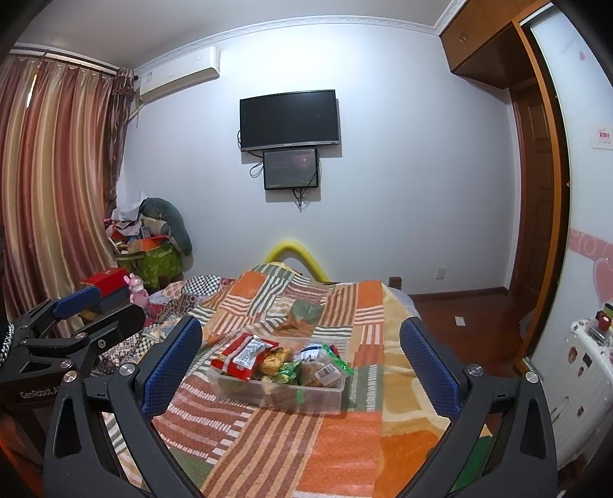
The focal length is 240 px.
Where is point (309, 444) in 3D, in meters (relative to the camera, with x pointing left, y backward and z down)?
(-0.015, -0.279, 0.293)

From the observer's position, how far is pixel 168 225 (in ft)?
5.722

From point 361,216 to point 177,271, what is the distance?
63.28 inches

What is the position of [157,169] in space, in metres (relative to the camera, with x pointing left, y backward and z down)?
(1.302, -1.783, -0.779)

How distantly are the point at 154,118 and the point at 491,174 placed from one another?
3.105m

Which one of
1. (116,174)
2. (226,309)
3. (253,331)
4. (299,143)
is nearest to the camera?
(253,331)

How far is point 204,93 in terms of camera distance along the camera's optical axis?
1.566 metres

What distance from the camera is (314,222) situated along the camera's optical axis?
1.773 metres

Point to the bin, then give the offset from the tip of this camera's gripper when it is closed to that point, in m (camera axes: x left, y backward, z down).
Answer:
(276, 391), offset (0.041, -0.225, 0.195)

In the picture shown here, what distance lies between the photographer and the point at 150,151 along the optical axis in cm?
174.4

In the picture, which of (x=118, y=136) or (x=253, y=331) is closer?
(x=253, y=331)

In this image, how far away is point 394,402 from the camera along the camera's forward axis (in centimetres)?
34.4

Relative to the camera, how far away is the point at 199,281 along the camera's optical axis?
127.3 cm

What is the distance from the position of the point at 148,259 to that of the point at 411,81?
8.133 ft

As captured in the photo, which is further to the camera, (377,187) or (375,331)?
(377,187)

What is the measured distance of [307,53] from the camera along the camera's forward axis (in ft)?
4.570

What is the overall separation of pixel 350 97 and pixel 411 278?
5.007 feet

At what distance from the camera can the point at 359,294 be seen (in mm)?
901
